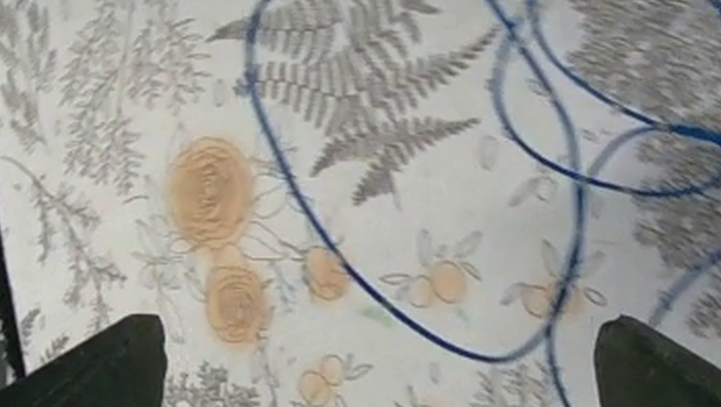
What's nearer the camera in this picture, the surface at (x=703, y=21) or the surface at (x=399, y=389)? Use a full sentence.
Depth-wise, of the surface at (x=703, y=21) and the surface at (x=399, y=389), the nearer is the surface at (x=703, y=21).
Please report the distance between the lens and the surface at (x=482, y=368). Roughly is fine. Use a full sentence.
The surface at (x=482, y=368) lies at roughly 27 cm from the camera.
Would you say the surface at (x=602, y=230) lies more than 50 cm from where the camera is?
no
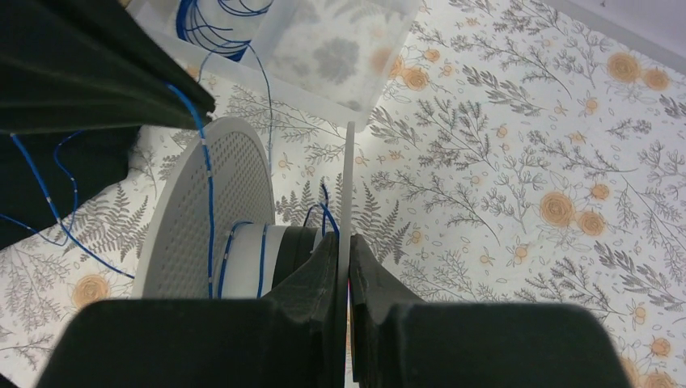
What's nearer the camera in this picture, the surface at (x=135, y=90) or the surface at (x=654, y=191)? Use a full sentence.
Depth-wise, of the surface at (x=135, y=90) and the surface at (x=654, y=191), the nearer is the surface at (x=135, y=90).
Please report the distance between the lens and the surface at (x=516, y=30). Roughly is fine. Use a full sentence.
The surface at (x=516, y=30) lies at roughly 44 cm from the camera.
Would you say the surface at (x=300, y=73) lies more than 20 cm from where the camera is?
yes
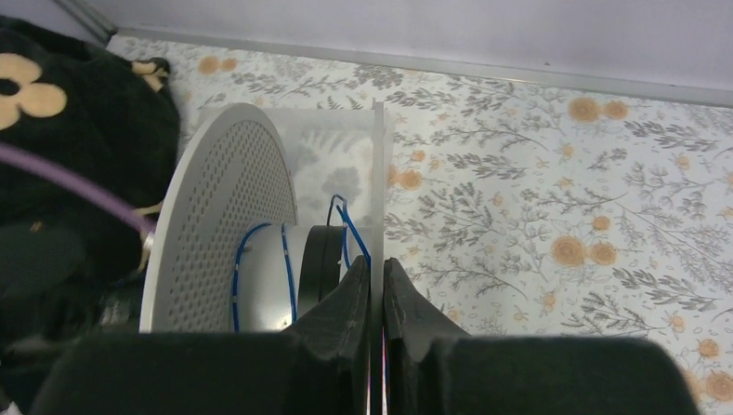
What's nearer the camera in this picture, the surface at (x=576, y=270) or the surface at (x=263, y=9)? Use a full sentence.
Depth-wise, of the surface at (x=576, y=270) and the surface at (x=263, y=9), the nearer is the surface at (x=576, y=270).
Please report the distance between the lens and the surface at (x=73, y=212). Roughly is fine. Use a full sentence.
The surface at (x=73, y=212) lies at roughly 50 cm from the camera.
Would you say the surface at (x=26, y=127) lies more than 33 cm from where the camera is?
yes
